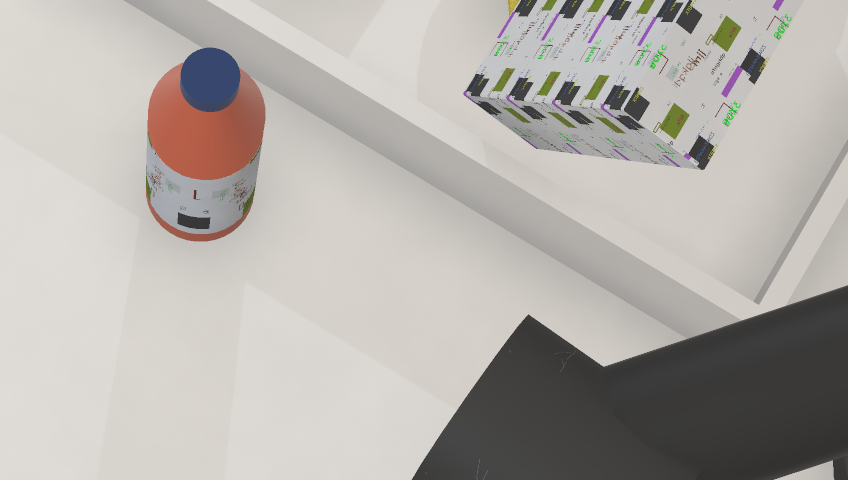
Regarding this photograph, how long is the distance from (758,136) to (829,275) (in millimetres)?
91

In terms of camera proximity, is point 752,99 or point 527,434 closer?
point 527,434

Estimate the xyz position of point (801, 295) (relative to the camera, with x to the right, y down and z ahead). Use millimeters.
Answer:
(216, 32, 1631)

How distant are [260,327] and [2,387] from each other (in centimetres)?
14.6

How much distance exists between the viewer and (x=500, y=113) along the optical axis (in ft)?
5.14

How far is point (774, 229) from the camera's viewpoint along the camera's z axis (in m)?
1.64

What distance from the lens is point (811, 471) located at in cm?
160.1

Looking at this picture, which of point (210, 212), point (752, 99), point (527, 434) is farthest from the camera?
point (752, 99)

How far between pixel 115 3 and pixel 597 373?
0.49 meters

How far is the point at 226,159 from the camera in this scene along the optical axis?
147.5cm

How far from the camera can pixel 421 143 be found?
1.58 meters

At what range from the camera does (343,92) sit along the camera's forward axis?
157.4 cm

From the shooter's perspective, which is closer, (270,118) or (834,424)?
(834,424)

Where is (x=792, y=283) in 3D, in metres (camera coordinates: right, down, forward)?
(0.201, 0.024, 1.553)

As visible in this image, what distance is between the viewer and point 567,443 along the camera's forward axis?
4.059 feet

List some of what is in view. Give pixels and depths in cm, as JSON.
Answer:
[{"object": "bottle", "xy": [203, 146], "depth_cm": 146.5}]

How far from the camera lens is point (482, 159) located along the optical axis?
155.5cm

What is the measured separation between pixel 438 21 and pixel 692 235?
193mm
